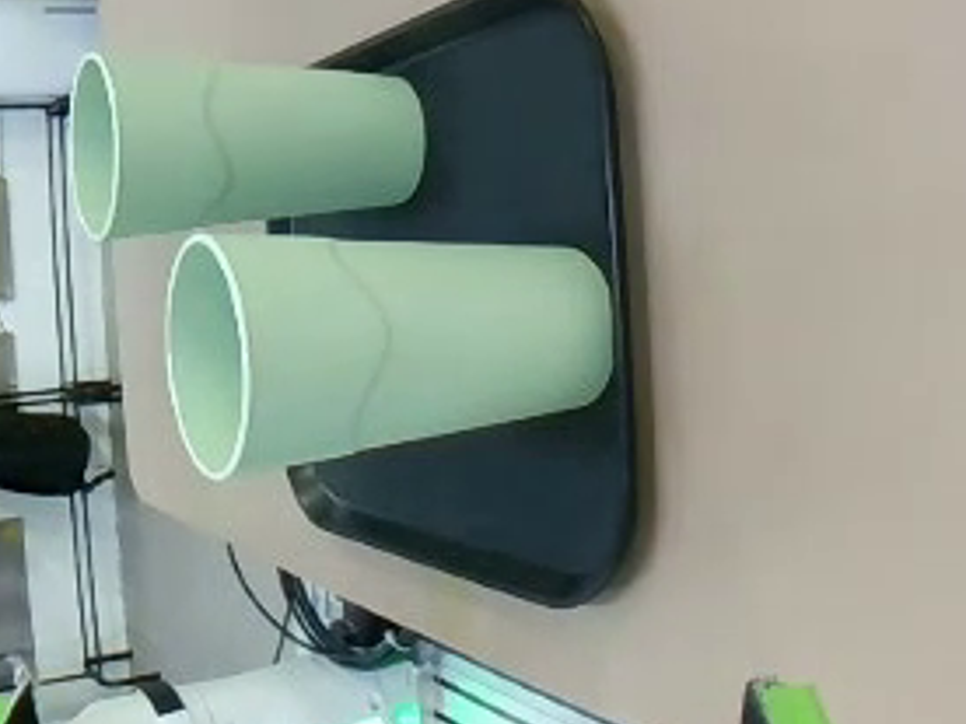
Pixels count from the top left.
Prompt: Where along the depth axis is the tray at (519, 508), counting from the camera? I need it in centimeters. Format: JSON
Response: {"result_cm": 55.8}

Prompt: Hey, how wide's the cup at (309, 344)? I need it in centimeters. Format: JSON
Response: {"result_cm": 7.1}

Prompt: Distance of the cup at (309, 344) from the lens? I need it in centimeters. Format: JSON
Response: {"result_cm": 41.6}

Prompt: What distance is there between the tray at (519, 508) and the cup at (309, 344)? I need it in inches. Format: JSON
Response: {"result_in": 7.2}

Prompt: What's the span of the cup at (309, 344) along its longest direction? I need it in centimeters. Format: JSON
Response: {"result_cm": 17.1}

